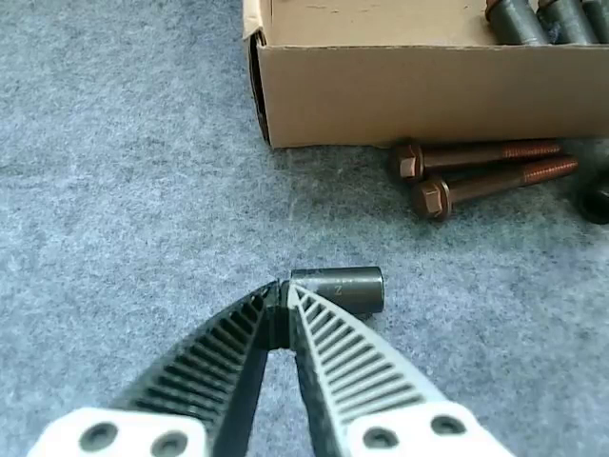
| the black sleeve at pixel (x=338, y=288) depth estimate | 16 centimeters |
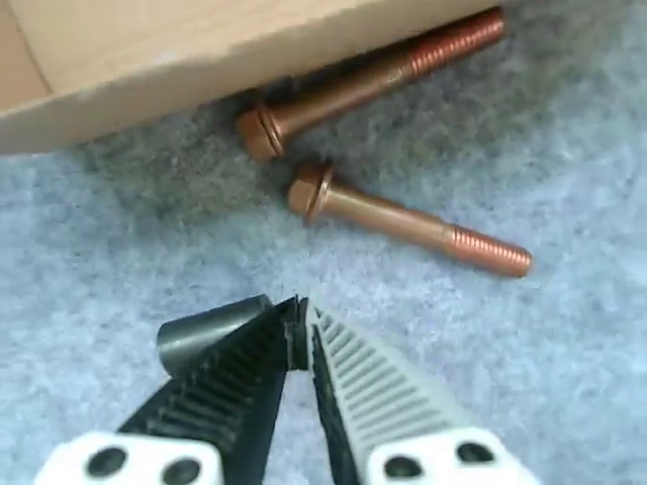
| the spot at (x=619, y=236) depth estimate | 14 centimeters |
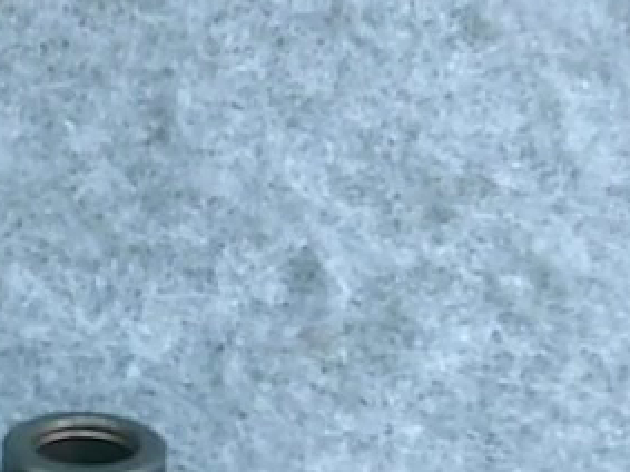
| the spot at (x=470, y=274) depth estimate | 14 centimeters |
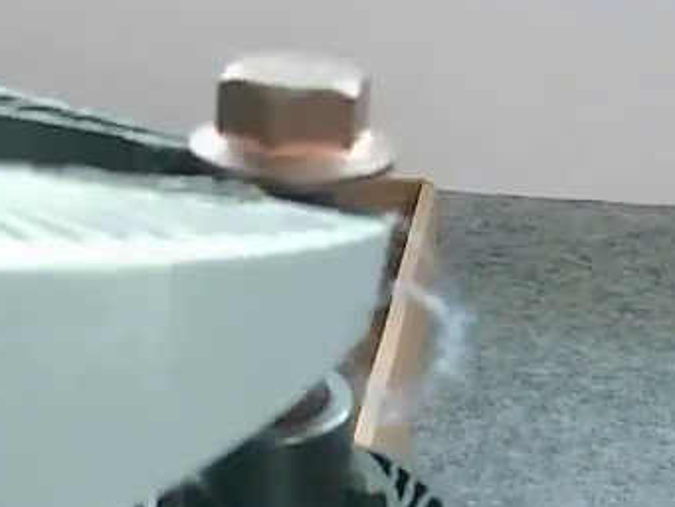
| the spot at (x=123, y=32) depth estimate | 47 centimeters |
